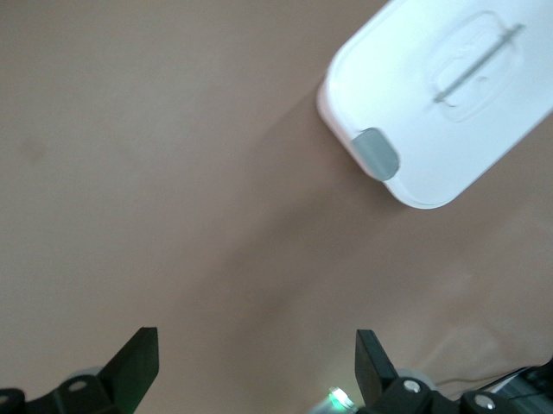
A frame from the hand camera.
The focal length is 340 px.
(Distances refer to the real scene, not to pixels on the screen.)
What is the distance between the point at 516,221 and the point at 313,188, measured point to point?
0.422m
what depth is the point at 296,125 at
0.507m
depth from camera for the point at 25,22
0.418m
